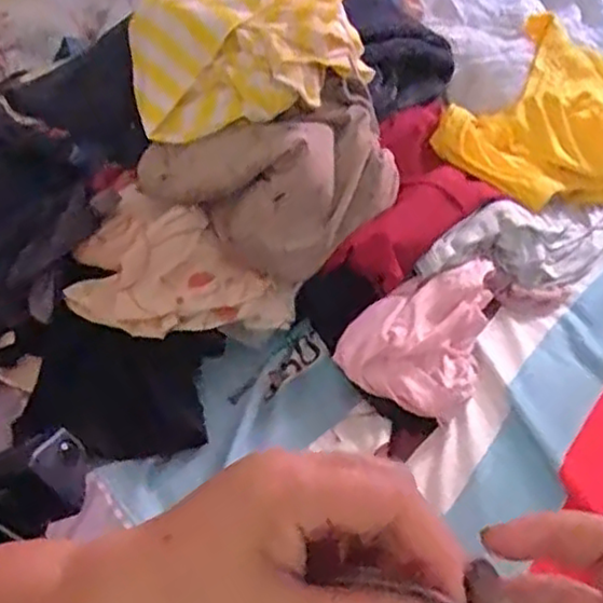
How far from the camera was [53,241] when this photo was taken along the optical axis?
1.900 feet

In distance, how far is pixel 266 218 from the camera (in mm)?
553

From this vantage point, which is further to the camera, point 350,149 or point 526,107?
point 526,107

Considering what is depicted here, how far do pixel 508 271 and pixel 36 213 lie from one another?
39.8cm

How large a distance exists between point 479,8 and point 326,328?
44.9 cm

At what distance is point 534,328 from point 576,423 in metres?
0.102

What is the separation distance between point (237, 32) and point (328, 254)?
18.3 cm

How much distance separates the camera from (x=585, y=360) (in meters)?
0.570

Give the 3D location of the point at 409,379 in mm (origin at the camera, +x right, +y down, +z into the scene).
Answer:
(76, 56, 530)

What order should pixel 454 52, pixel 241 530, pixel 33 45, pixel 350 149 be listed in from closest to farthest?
pixel 241 530 < pixel 350 149 < pixel 454 52 < pixel 33 45

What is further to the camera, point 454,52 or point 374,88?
point 454,52

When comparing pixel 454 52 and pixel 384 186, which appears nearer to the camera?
pixel 384 186

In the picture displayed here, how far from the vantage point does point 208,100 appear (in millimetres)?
557

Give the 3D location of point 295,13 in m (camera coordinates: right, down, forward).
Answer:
(-0.006, -0.225, 0.579)

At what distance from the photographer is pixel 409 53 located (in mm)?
710

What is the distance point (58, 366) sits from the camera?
0.579 m

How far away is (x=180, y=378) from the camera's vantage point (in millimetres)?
583

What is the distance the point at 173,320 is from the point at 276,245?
9.8 cm

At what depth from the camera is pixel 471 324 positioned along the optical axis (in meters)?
0.557

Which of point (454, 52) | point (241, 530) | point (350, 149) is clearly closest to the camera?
point (241, 530)

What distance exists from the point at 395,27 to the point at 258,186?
0.259 meters

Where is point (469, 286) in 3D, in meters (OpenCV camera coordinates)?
(0.125, -0.011, 0.560)

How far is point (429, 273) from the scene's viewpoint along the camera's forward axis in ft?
1.858
